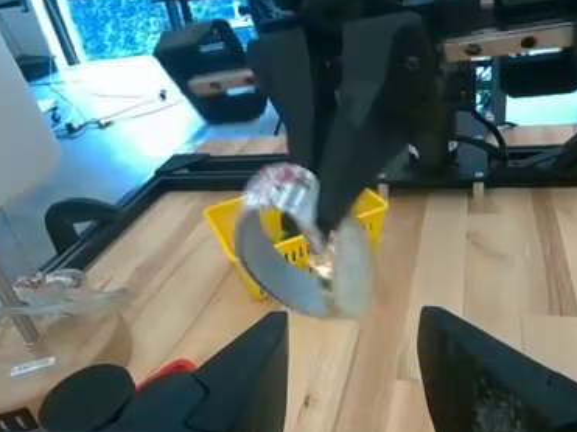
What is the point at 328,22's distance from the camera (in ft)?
0.69

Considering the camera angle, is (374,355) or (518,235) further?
(518,235)

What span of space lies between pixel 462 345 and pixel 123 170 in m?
3.29

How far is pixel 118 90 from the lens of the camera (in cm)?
459.9

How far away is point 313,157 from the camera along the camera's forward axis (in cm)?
19.1

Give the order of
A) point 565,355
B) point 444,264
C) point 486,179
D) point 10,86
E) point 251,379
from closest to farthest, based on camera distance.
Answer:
point 251,379
point 10,86
point 565,355
point 444,264
point 486,179

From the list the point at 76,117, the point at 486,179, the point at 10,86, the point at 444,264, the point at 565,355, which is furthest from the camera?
the point at 76,117

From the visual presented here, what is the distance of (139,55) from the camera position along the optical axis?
4.73 meters

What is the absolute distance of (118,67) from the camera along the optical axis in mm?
4801

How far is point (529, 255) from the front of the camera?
0.45 metres

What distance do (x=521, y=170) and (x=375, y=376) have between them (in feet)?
1.05

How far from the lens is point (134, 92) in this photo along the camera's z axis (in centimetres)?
451.4

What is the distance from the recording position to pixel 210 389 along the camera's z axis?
6.8 cm

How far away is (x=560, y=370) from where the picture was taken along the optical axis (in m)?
0.33

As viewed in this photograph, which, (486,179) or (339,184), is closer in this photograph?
(339,184)

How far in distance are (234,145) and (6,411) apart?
0.54 metres

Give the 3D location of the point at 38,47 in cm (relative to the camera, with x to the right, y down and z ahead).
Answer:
(-221.8, -149.3, 463.1)

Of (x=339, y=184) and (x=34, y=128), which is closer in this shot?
(x=339, y=184)

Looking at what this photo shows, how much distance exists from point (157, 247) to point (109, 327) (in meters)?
0.18

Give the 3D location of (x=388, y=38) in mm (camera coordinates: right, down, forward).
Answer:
(36, -64, 183)

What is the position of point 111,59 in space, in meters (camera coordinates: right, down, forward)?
(-1.631, -1.438, 4.791)

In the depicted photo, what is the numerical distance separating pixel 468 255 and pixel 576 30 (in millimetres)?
309

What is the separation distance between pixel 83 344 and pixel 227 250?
170mm
